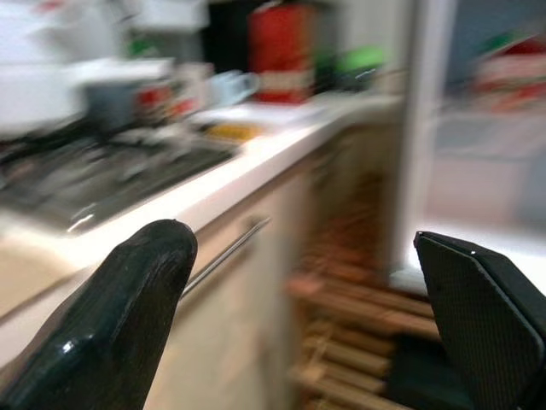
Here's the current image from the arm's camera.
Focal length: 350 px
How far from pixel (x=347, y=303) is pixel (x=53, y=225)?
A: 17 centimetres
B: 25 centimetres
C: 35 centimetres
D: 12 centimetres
C

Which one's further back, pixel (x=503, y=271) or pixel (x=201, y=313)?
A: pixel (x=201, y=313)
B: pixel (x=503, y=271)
A

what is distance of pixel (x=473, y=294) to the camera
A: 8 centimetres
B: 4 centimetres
A

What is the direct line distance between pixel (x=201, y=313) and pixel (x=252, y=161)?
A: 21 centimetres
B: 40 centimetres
A

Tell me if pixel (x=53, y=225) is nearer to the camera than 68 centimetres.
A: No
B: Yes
B

